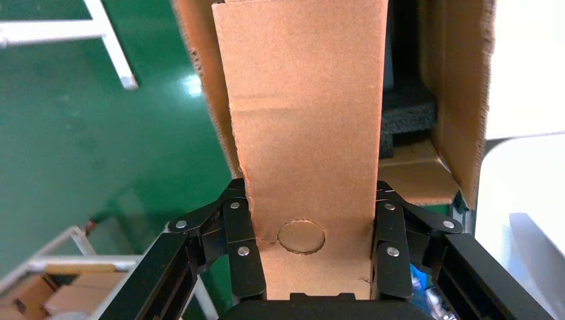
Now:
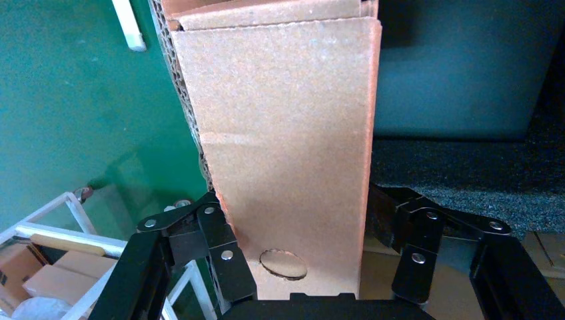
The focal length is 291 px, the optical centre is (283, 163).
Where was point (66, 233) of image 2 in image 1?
[78, 258]
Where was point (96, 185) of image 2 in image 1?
[97, 219]
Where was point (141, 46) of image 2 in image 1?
[134, 85]
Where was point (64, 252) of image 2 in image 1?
[76, 276]
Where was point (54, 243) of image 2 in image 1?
[68, 268]
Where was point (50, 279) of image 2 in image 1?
[70, 296]
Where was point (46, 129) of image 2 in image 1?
[52, 171]
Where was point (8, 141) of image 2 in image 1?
[15, 190]
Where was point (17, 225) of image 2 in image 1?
[30, 260]
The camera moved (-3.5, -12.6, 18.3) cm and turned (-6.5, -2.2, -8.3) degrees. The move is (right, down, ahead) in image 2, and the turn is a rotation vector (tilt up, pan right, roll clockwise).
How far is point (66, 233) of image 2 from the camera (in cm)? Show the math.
Same point in image 1: (78, 258)
Lens distortion: small
With the camera's turn undone = (78, 258) rotated by (6.5, 2.2, 8.3) degrees = (90, 193)
Parallax in y = 193 − 233 = -40 px
Pixels from centre = 193 − 163 = 30 px
Depth = (focal length × move down − pixels from centre × move ahead) ÷ parallax = (291 × (-12.6) − 30 × 18.3) ÷ (-40) = (-3666.6 − 549) ÷ (-40) = -4215.6 ÷ (-40) = 105.4 cm
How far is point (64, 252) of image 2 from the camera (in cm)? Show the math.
Same point in image 1: (76, 276)
Lens distortion: small
With the camera's turn undone = (76, 276) rotated by (6.5, 2.2, 8.3) degrees = (87, 209)
Parallax in y = 209 − 252 = -43 px
Pixels from centre = 209 − 163 = 46 px
Depth = (focal length × move down − pixels from centre × move ahead) ÷ parallax = (291 × (-12.6) − 46 × 18.3) ÷ (-43) = (-3666.6 − 841.8) ÷ (-43) = -4508.4 ÷ (-43) = 104.8 cm
